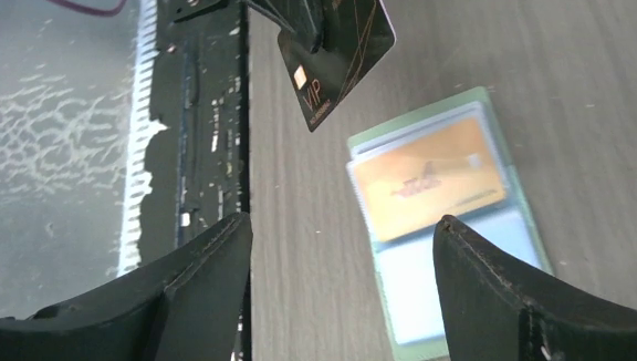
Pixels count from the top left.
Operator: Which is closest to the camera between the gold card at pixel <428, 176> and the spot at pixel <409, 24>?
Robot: gold card at pixel <428, 176>
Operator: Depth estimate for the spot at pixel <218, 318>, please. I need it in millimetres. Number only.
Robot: 115
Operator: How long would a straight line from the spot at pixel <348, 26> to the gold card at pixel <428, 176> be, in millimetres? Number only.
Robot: 145
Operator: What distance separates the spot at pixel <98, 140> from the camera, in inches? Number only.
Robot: 19.2
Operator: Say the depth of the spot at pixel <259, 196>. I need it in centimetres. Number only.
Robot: 38.1
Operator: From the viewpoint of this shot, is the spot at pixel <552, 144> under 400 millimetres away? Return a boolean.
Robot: True
